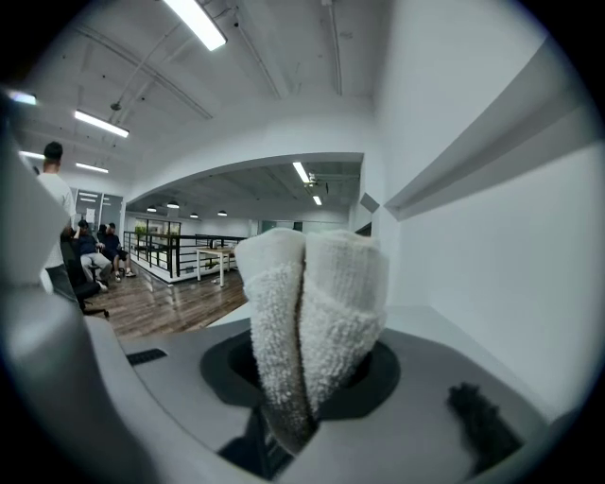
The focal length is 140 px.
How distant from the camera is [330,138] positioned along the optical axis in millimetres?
1487

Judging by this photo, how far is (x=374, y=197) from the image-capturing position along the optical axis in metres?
1.29

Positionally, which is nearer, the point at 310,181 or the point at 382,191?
the point at 382,191

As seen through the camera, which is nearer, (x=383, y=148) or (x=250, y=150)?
(x=383, y=148)

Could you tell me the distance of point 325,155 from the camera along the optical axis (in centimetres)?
156.6

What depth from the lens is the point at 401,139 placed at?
0.76 metres

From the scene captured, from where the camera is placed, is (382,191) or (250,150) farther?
(250,150)

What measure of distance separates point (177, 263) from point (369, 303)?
3862mm

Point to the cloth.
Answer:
(311, 303)

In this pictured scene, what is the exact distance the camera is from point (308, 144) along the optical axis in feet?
5.08

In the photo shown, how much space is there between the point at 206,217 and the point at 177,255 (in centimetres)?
285.7

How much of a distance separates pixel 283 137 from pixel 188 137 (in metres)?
2.48

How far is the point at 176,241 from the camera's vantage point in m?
2.58

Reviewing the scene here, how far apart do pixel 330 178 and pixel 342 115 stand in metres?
2.06

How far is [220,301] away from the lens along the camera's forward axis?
6.982ft

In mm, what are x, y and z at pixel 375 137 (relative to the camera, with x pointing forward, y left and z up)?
(1358, -844, 1264)

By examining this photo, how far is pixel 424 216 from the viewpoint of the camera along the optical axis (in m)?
0.78

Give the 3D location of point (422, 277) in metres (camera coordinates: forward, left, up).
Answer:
(0.769, -0.773, -0.224)
